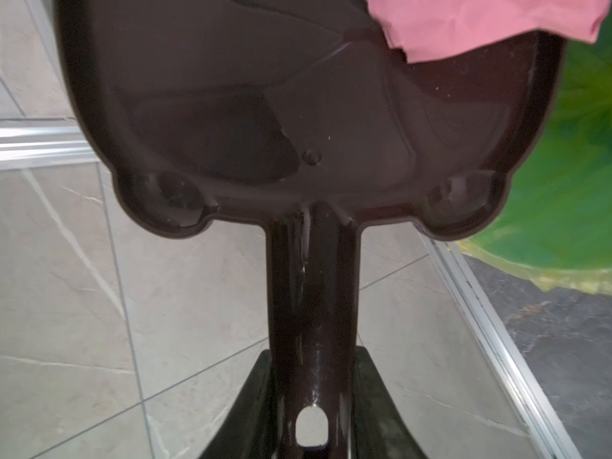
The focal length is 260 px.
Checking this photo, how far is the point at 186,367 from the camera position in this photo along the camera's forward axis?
284 mm

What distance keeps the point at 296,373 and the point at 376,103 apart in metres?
0.081

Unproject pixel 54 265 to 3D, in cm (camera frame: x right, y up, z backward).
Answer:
(-25.9, -3.4, -27.5)

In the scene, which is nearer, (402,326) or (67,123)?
(67,123)

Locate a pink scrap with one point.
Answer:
[483,28]

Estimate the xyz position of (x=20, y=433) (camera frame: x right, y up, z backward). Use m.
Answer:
(-0.234, -0.156, -0.227)

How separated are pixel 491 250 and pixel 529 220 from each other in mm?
27

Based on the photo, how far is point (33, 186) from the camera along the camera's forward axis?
29.5cm

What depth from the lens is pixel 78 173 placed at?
0.317 m

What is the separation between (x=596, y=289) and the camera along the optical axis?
0.087 meters

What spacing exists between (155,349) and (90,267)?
109 mm

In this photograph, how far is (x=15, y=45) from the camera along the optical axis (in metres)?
0.307

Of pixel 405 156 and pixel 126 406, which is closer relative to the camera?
pixel 405 156

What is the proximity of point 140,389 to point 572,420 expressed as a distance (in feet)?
1.667

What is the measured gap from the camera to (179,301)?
0.305 m

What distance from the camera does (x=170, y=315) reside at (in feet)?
0.973

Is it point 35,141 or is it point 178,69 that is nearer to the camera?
point 178,69

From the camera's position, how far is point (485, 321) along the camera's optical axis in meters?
0.401
